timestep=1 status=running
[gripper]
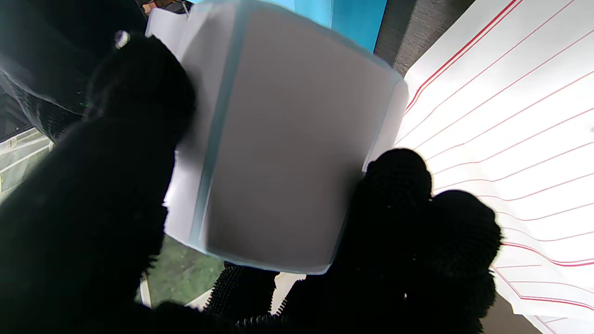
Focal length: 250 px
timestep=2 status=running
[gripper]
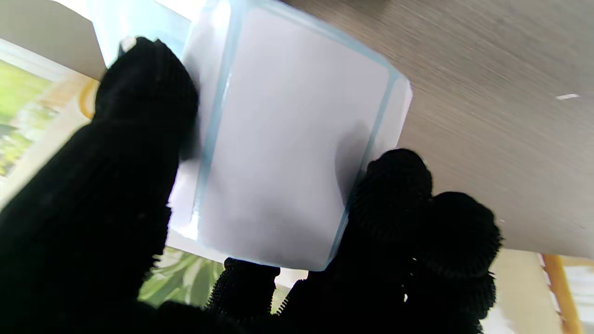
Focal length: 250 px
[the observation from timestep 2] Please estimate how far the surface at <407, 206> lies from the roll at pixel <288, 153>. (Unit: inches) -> 1.6 inches
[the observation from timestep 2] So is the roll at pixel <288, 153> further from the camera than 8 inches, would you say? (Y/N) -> N
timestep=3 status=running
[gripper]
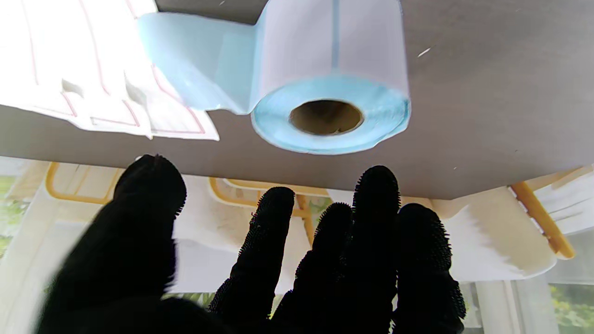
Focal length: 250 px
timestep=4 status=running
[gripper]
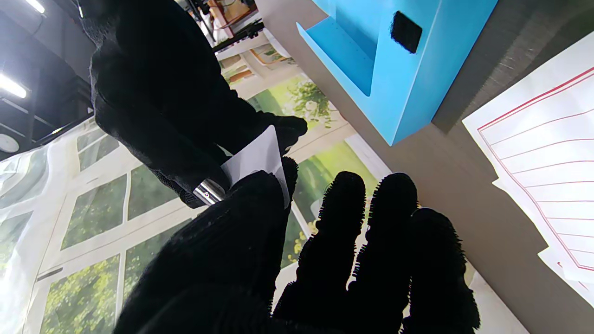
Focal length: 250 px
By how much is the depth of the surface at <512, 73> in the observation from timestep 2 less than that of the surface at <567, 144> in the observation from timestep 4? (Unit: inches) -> 1.2 inches
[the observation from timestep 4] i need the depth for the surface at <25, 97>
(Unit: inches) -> 78.3 inches
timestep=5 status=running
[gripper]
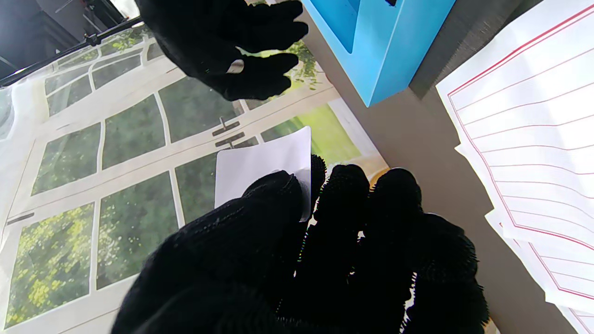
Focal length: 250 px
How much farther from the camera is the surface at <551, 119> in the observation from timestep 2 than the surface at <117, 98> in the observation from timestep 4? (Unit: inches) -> 1.2 inches
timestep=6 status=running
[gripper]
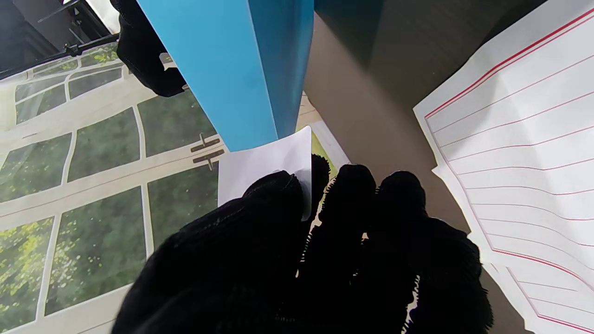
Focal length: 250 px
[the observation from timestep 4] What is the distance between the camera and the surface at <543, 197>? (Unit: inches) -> 8.0 inches
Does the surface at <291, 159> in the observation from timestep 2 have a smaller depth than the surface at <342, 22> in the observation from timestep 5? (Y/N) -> Y
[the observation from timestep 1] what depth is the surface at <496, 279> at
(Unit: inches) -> 9.6 inches
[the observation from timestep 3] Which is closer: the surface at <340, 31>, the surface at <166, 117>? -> the surface at <340, 31>
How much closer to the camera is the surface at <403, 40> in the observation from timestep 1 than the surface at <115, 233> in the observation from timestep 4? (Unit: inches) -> 13.9 inches
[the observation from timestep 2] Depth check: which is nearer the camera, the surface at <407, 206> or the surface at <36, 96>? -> the surface at <407, 206>
